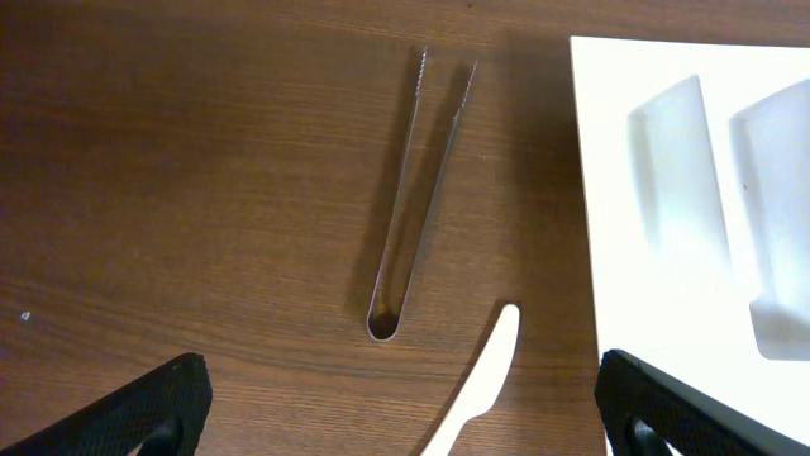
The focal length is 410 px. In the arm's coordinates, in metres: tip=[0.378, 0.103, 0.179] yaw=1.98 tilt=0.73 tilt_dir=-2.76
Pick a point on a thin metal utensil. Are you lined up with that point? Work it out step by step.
Thin metal utensil: at (381, 318)
Where the gripper would land if it went straight down: (397, 354)
Error right in the image ≈ -0.011 m
Error up in the image ≈ 0.024 m
Image right, in the arm's axes = (cos(yaw), sin(yaw)) = (cos(1.98), sin(1.98)) = (-0.398, 0.917)
Image up, in the arm's axes = (-sin(yaw), cos(yaw)) = (-0.917, -0.398)
Move = error right * image right + error up * image up = -0.011 * (-0.398, 0.917) + 0.024 * (-0.917, -0.398) = (-0.018, -0.020) m
Target = tip + move = (0.378, 0.103) + (-0.018, -0.020) = (0.360, 0.083) m
Length of the move = sqrt((-0.018)^2 + (-0.020)^2) = 0.027 m
Lined up (within 0.02 m)? 0.027 >= 0.02, so no
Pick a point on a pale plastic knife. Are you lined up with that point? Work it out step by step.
Pale plastic knife: at (476, 398)
Where the gripper would land if it went straight down: (397, 354)
Error right in the image ≈ 0.053 m
Error up in the image ≈ -0.028 m
Image right, in the arm's axes = (cos(yaw), sin(yaw)) = (cos(1.98), sin(1.98)) = (-0.398, 0.917)
Image up, in the arm's axes = (-sin(yaw), cos(yaw)) = (-0.917, -0.398)
Move = error right * image right + error up * image up = 0.053 * (-0.398, 0.917) + (-0.028) * (-0.917, -0.398) = (0.005, 0.060) m
Target = tip + move = (0.378, 0.103) + (0.005, 0.060) = (0.383, 0.163) m
Length of the move = sqrt(0.005^2 + 0.060^2) = 0.060 m
Lined up (within 0.02 m)? 0.060 >= 0.02, so no
